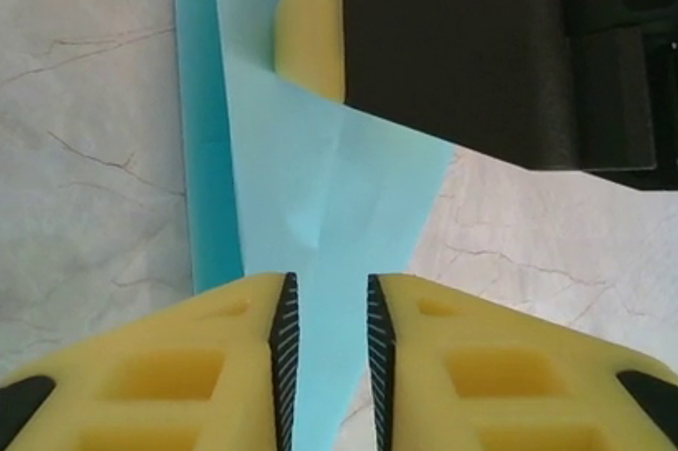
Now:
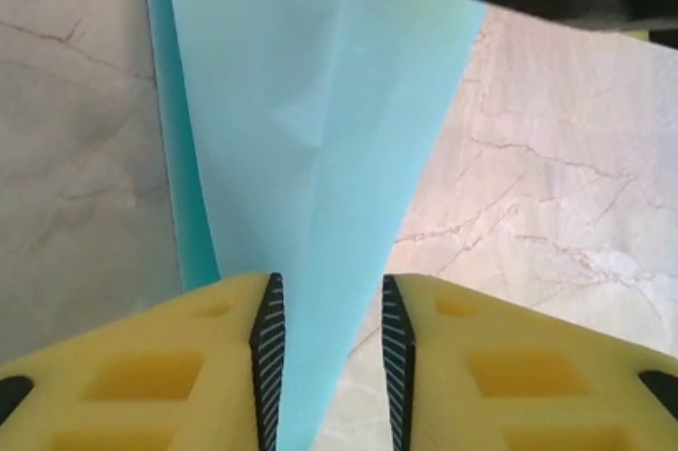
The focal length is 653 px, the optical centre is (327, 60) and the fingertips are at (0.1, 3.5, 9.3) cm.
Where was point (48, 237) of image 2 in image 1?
[104, 314]
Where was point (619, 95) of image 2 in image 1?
[592, 207]
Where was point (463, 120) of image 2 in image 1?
[439, 230]
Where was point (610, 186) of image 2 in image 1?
[586, 292]
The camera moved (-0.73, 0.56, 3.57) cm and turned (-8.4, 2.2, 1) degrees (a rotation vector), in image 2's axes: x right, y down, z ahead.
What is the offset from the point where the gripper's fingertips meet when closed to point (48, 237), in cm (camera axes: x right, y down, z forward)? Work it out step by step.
In image 1: (104, 314)
Lens distortion: small
With the camera's turn undone = (104, 314) rotated by (8.4, -2.2, -1) degrees = (90, 215)
Disparity in x = 90 - 48 = 42 px
Pixels from centre = 90 - 327 = -237 px
Depth = (focal length * move right - pixels from centre * move ahead) / disparity = (653 * (-0.73) - (-237) * 3.57) / 42 = (-476.69 - (-846.09)) / 42 = 369.4 / 42 = 8.8 cm
Right of the camera = (x - centre x) * depth / focal length = (48 - 327) * 8.8 / 653 = -3.8 cm
Down from the camera = (y - centre y) * depth / focal length = (237 - 60) * 8.8 / 653 = 2.4 cm
Offset = (right, down, depth) - fingertips = (-3.8, 2.4, 8.8) - (0.1, 3.5, 9.3) = (-3.9, -1.1, -0.5) cm
Between the fingers? maybe
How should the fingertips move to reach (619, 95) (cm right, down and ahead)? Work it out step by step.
In image 1: (592, 207)
Lens distortion: small
With the camera's turn undone = (592, 207) rotated by (8.4, -2.2, -1) degrees = (560, 103)
Disparity in x = 560 - 619 = -59 px
Pixels from centre = 560 - 327 = 233 px
Depth = (focal length * move right - pixels from centre * move ahead) / disparity = (653 * (-0.73) - 233 * 3.57) / (-59) = (-476.69 - 831.81) / (-59) = -1308.5 / (-59) = 22.2 cm
Right of the camera = (x - centre x) * depth / focal length = (619 - 327) * 22.2 / 653 = 9.9 cm
Down from the camera = (y - centre y) * depth / focal length = (95 - 60) * 22.2 / 653 = 1.2 cm
Offset = (right, down, depth) - fingertips = (9.9, 1.2, 22.2) - (0.1, 3.5, 9.3) = (9.8, -2.3, 12.9) cm
Between the fingers? no
